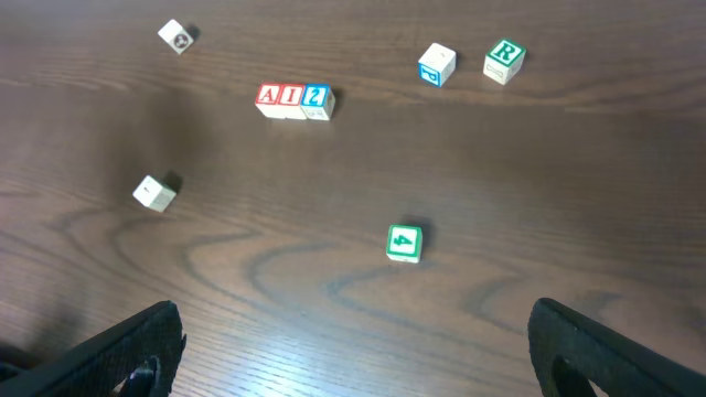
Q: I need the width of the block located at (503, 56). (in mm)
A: 39 millimetres
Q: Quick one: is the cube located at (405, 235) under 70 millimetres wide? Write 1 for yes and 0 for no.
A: 1
